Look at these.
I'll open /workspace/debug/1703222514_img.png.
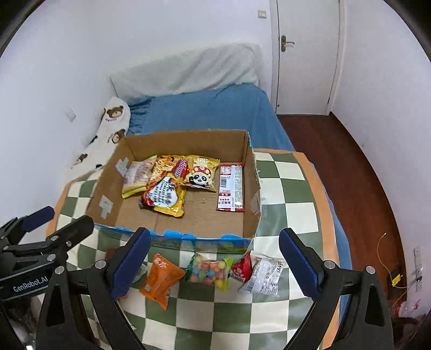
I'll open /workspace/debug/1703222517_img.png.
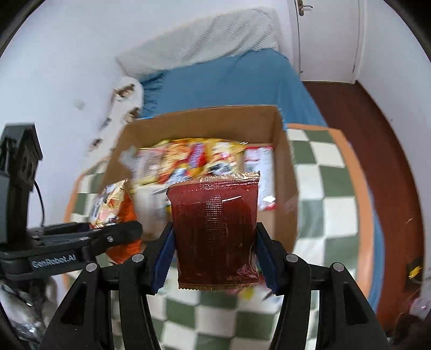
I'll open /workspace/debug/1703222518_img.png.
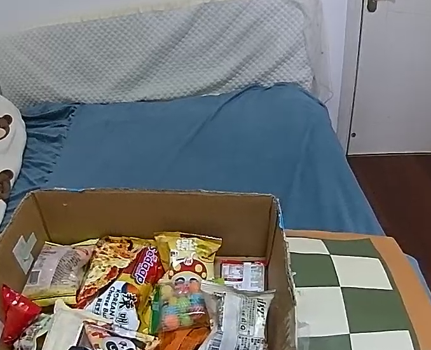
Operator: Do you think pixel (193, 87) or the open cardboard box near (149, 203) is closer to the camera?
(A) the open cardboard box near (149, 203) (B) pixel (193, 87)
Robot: A
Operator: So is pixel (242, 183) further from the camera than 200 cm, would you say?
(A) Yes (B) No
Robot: B
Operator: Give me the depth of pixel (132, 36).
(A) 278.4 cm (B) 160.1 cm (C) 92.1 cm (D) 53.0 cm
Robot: B
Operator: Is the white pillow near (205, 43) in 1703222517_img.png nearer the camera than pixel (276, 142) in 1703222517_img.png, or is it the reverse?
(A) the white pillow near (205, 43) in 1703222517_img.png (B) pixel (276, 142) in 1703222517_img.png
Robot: B
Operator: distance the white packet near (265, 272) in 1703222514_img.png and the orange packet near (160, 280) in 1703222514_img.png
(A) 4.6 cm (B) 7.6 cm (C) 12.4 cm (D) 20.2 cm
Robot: D
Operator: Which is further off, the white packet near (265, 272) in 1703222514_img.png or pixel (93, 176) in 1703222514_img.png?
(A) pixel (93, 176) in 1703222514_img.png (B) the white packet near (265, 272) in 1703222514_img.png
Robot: A
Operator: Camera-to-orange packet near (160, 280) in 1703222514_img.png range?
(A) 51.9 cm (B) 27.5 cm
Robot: B
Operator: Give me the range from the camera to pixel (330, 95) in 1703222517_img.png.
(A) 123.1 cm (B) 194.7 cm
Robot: A
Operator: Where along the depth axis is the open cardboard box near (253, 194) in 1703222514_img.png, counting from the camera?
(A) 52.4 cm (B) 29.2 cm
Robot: B
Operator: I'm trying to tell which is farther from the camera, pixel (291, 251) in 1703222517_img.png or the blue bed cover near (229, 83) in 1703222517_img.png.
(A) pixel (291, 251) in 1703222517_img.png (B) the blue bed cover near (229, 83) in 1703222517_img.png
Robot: B
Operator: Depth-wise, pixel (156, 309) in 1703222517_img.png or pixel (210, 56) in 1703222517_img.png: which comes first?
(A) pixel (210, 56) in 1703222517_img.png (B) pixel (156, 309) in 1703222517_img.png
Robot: B
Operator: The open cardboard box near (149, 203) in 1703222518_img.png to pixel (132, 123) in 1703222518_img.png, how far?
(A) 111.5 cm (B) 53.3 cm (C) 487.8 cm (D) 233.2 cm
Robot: A
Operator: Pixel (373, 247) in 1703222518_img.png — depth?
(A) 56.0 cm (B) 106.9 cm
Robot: A
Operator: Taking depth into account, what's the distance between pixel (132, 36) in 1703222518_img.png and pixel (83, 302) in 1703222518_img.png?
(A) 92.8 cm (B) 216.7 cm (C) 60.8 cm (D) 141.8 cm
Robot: D
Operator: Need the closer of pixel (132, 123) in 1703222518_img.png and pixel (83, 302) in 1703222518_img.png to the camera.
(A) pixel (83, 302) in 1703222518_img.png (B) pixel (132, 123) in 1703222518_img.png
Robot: A
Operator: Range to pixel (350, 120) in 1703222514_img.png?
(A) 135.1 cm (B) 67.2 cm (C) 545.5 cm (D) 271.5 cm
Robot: A
